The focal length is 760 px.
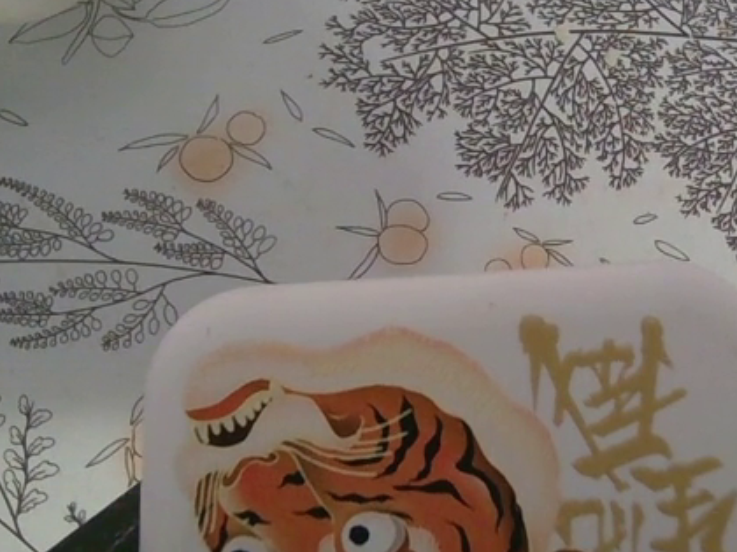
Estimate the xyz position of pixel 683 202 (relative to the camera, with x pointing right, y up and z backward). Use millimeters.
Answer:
(75, 17, -173)

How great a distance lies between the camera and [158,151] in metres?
0.172

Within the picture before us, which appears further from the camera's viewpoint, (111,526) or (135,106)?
(135,106)

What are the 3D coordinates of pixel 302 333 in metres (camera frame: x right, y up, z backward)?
(-0.005, -0.005, -0.066)

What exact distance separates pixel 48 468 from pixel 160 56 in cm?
9.1

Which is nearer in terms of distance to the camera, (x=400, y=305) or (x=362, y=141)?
(x=400, y=305)

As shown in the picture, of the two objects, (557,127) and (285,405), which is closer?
(285,405)

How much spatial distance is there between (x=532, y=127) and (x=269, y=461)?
0.426 feet

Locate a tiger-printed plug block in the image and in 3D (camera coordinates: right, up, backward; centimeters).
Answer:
(464, 447), at (0.8, -1.4, -6.2)

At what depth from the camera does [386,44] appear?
17.6 cm

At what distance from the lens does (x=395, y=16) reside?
0.579 feet

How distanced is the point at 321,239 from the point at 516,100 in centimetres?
5.6

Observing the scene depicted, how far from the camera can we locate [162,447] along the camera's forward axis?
0.213ft

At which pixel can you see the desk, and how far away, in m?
(622, 62), 0.176 m

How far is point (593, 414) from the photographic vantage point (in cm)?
6.2

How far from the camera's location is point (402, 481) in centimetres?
6.3

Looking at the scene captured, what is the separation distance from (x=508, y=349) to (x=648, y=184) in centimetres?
12.5

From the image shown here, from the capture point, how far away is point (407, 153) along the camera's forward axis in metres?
0.173

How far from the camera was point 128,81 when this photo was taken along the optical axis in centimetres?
17.4
